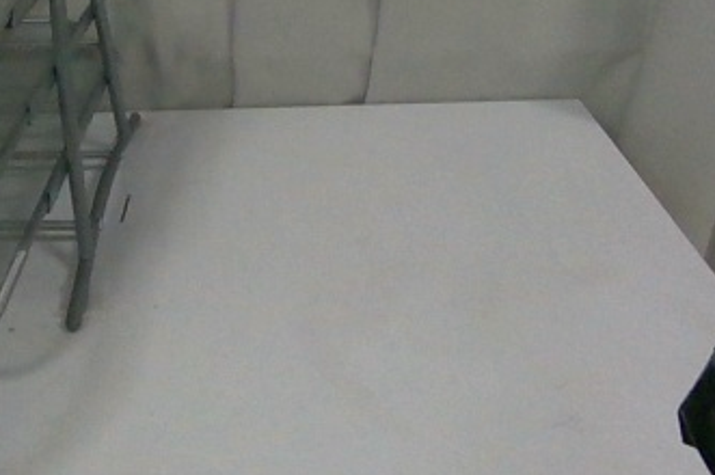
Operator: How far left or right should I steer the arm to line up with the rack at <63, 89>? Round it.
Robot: For the rack at <63, 89>: 11 cm to the left.
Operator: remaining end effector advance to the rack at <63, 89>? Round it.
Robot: 39 cm forward.
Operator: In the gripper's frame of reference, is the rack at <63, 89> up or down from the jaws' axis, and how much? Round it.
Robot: The TCP, moving up or down in gripper coordinates to center on the rack at <63, 89>, needs to go 13 cm down.
